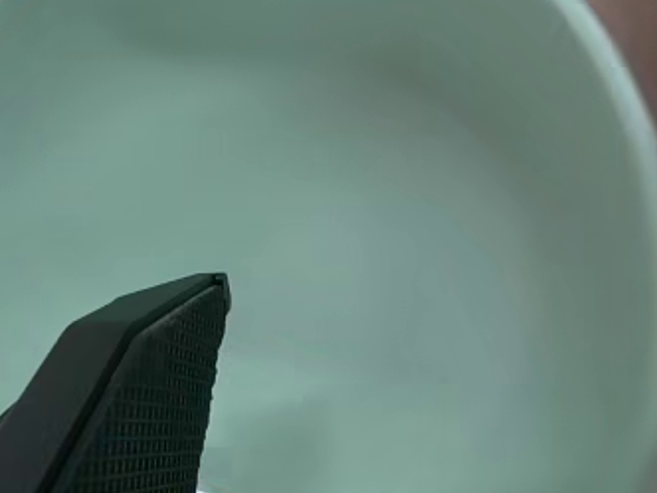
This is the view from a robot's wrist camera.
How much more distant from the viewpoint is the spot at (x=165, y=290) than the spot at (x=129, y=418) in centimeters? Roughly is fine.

around 2 centimeters

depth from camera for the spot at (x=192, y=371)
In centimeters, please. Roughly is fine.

around 9 centimeters

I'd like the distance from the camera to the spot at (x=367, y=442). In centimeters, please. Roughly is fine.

around 15 centimeters

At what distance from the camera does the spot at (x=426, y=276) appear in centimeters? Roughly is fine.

around 15 centimeters

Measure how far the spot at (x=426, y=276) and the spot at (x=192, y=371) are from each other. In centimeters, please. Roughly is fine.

around 6 centimeters

